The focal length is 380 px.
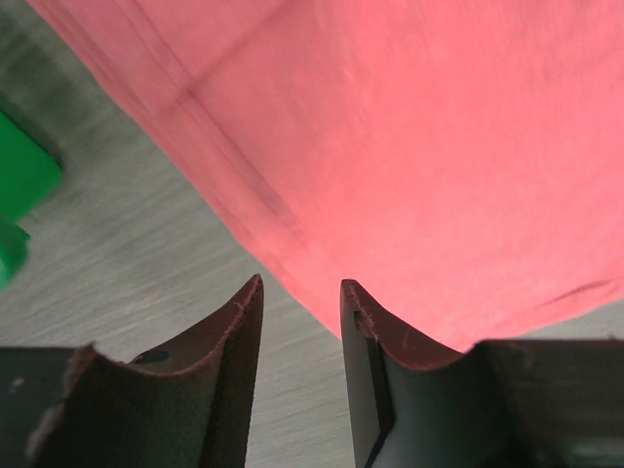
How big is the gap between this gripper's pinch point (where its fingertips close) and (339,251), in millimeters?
45

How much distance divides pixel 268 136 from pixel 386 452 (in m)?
0.121

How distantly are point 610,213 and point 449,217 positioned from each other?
2.85 inches

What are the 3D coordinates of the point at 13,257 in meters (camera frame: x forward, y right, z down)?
(0.122, -0.097, 0.007)

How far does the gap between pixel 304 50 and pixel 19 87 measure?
113 millimetres

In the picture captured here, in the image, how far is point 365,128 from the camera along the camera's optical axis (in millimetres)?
152

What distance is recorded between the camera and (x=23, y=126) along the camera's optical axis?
0.516ft

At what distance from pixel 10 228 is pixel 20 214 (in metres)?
0.027

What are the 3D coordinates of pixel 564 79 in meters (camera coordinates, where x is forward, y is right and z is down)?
(0.137, 0.091, -0.057)

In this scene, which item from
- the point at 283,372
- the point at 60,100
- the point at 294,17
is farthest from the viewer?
the point at 283,372

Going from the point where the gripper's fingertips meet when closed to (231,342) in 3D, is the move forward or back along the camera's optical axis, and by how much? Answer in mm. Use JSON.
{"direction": "back", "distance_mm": 65}

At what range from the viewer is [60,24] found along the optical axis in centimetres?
13.5

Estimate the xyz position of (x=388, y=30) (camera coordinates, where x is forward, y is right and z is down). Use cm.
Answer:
(13.1, 2.6, -7.1)

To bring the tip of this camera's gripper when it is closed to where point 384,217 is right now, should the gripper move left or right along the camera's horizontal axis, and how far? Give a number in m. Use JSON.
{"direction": "right", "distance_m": 0.036}

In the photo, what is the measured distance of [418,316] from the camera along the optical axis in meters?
0.214

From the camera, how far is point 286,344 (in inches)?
9.14

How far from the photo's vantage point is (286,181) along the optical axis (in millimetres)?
168

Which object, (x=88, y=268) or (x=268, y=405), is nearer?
(x=88, y=268)

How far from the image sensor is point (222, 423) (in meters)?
0.073

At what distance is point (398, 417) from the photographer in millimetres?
60

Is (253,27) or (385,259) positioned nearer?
(253,27)

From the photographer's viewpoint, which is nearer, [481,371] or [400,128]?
[481,371]

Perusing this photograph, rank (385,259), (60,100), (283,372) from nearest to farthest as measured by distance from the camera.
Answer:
(60,100) → (385,259) → (283,372)

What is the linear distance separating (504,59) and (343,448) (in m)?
0.291

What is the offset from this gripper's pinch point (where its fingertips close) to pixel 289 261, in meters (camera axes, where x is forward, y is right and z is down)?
(0.045, -0.009, -0.005)

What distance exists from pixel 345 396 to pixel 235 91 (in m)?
0.208

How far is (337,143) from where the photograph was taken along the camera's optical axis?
157mm
